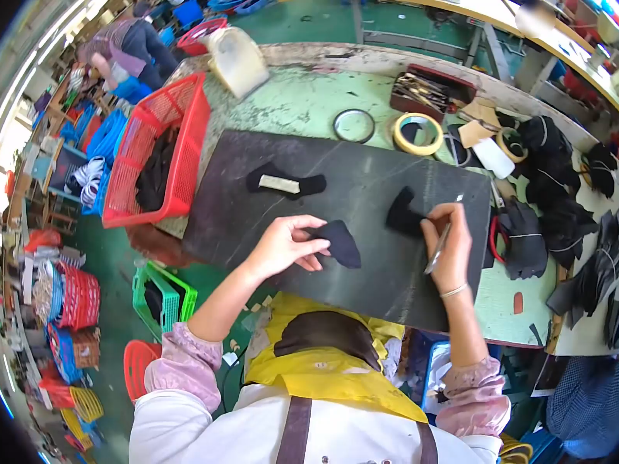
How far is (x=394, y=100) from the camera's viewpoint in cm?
42.9

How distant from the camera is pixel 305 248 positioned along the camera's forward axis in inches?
13.26

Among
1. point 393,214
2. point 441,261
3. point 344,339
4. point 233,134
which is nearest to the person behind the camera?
point 441,261

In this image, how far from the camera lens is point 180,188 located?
1.435ft

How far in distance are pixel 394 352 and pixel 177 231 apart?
1.965ft

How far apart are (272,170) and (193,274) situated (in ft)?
3.680

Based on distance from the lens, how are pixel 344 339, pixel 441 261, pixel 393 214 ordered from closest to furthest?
pixel 441 261 → pixel 393 214 → pixel 344 339

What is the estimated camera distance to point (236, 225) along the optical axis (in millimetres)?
443

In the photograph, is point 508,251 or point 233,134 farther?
point 233,134

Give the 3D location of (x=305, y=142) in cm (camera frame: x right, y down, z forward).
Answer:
(-0.9, -17.5, 44.7)

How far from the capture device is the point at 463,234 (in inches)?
11.39

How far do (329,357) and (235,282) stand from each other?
220 millimetres

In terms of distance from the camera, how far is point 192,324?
0.976 feet

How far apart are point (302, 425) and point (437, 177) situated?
429mm

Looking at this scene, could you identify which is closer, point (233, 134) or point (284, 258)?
point (284, 258)

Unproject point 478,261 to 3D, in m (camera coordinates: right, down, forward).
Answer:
(0.296, 0.055, 0.340)

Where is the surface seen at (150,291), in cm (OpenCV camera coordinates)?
(-94.4, 35.4, 115.0)

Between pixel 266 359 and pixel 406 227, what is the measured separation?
36.6 cm

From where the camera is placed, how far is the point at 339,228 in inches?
14.40

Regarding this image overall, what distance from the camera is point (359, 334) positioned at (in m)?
0.465

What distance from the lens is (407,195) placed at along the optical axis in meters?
0.382

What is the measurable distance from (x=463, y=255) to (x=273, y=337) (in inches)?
15.32
